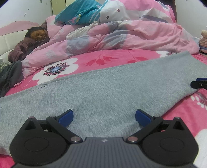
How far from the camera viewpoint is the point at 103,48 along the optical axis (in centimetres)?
55.4

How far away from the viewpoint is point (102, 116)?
144 mm

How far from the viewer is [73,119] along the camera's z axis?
0.142 m

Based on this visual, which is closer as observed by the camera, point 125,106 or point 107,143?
point 107,143

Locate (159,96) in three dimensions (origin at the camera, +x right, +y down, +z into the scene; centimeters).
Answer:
(10.6, 1.6, 16.4)

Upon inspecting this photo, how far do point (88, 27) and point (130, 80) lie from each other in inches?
22.43

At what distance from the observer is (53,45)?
0.462m

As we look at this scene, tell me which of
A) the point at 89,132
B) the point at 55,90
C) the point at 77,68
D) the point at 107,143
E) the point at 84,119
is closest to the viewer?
the point at 107,143

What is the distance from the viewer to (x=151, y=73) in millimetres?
239

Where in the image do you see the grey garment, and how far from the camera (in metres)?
(103, 90), 0.198 metres

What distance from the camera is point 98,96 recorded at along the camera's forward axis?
183 mm

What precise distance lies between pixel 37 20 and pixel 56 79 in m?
1.628

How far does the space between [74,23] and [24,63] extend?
1.542 ft

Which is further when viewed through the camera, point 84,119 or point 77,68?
point 77,68

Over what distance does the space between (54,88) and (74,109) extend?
10.2 cm

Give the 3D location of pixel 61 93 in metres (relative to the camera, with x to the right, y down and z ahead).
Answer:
(-0.097, 0.011, 0.201)

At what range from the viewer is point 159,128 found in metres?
0.077

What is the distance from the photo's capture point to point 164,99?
0.150 m
